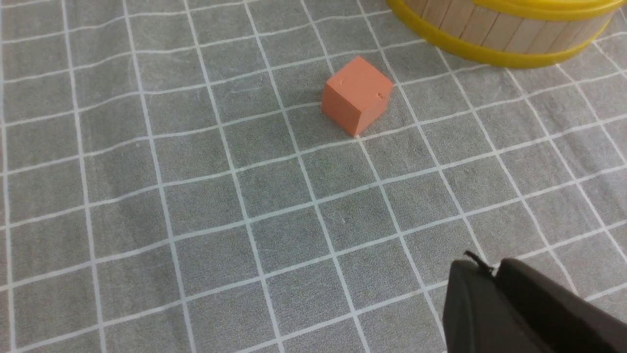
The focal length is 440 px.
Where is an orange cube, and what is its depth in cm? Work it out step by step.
Pixel: (357, 95)
Endpoints: (334, 121), (378, 70)
Size in pixels = sqrt((378 - 334)^2 + (121 - 70)^2) = 67 px
Physical size ≈ 4.9 cm
Distance = focal length * physical size / size in pixels = 440 * 4.9 / 67 = 32.2 cm
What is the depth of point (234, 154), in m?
0.319
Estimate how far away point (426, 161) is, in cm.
33.2
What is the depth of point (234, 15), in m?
0.378
